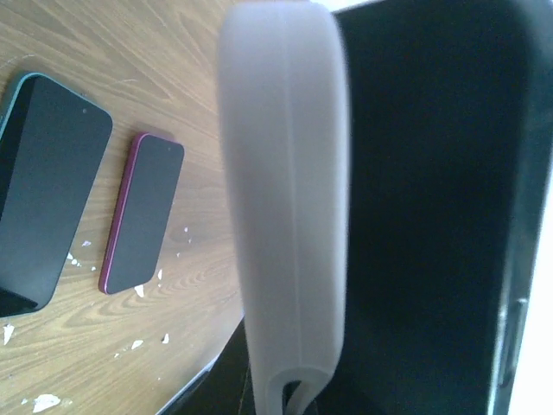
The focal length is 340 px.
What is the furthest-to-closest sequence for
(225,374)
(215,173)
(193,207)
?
(215,173)
(193,207)
(225,374)

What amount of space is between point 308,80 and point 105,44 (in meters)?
0.256

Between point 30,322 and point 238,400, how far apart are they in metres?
0.250

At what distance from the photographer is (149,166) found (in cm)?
29.9

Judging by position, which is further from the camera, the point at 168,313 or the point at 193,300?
the point at 193,300

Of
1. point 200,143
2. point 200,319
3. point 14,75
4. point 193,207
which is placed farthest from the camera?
point 200,319

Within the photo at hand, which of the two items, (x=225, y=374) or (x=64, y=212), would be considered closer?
(x=225, y=374)

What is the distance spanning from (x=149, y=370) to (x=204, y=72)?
0.359m

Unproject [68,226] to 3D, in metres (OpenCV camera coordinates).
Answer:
(-0.144, 0.010, 0.234)

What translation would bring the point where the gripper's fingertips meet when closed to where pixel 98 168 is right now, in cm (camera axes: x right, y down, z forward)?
(-12.9, -6.5, 14.9)

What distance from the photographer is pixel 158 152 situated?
0.307m

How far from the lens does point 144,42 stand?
0.877 ft

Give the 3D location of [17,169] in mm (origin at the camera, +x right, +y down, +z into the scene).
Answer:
(-146, -24, 190)

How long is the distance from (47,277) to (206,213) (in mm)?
239

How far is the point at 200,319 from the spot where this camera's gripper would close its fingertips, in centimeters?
47.6

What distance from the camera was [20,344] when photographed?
0.232 meters

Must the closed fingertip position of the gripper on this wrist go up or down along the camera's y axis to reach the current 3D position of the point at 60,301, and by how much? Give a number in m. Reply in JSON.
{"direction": "down", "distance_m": 0.034}

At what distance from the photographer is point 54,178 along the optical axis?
0.214 meters

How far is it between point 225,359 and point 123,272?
0.274m

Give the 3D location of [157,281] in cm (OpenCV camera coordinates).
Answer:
(-13.3, 7.9, 38.2)

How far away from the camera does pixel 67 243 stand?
23.8 cm

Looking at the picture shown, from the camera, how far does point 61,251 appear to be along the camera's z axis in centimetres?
23.4

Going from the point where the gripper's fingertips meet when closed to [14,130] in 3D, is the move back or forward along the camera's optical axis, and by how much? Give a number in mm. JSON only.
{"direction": "forward", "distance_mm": 87}

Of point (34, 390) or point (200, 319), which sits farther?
point (200, 319)

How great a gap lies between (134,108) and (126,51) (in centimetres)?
4.3

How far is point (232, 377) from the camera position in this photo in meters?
0.060

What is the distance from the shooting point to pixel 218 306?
600 mm
